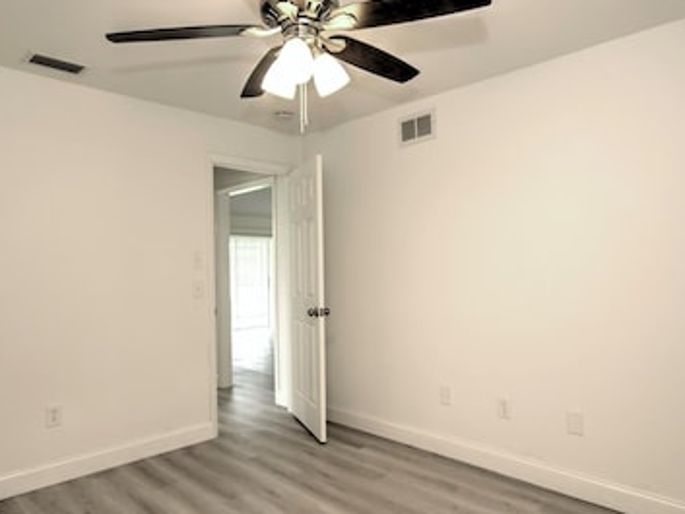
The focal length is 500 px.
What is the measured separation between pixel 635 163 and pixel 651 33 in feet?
2.14

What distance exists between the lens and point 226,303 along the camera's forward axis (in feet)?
17.8

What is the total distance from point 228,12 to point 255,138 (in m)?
1.93

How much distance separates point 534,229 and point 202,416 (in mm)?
2700

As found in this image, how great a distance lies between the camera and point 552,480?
294cm

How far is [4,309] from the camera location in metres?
2.89

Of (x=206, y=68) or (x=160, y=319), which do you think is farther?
(x=160, y=319)

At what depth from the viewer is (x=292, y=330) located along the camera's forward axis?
4.44 meters

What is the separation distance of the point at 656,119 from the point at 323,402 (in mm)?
2711

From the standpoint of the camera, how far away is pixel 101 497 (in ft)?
9.35

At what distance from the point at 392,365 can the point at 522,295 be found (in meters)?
1.19

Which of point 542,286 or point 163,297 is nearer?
point 542,286

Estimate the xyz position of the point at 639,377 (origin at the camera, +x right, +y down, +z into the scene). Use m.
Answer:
(1.55, 0.63, 2.66)

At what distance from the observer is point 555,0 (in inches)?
91.2

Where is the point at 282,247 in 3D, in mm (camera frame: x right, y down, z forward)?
(-563, -88, 4632)

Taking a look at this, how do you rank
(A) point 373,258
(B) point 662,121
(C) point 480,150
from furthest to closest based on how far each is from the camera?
(A) point 373,258
(C) point 480,150
(B) point 662,121

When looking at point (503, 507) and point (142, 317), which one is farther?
point (142, 317)

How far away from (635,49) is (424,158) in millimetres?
1393

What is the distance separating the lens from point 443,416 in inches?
138

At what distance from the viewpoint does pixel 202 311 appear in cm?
380

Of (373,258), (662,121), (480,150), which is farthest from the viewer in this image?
(373,258)

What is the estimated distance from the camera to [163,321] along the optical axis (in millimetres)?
3598

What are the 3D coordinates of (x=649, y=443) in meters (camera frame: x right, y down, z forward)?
(1.58, 0.96, 2.63)
